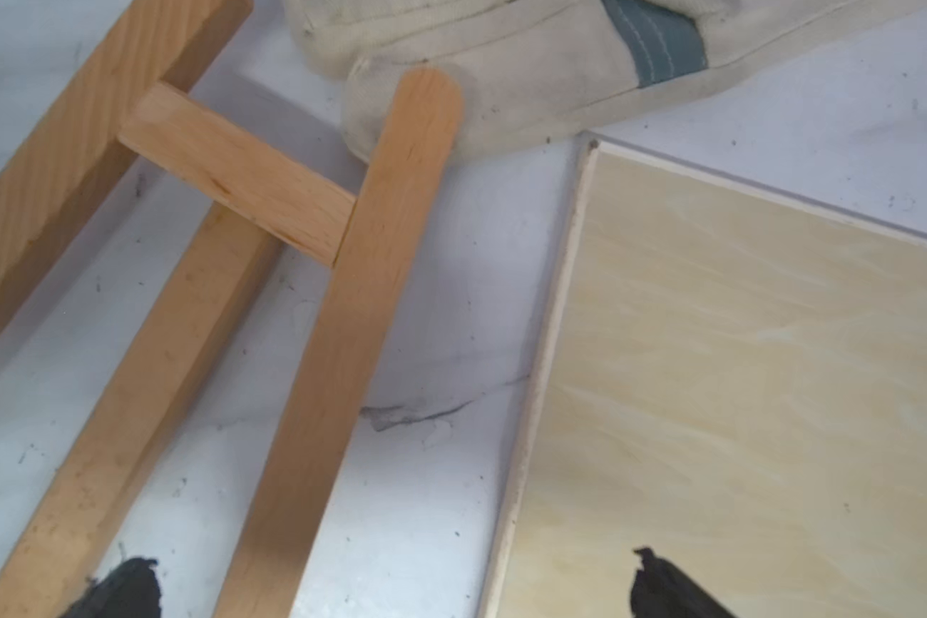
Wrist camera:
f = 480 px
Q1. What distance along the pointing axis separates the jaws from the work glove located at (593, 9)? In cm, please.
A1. 11.3 cm

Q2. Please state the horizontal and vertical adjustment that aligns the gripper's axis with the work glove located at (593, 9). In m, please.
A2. right by 0.060 m, up by 0.100 m

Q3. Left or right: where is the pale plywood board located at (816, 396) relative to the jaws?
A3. right

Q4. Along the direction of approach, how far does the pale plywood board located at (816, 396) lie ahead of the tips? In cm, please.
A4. 6.8 cm

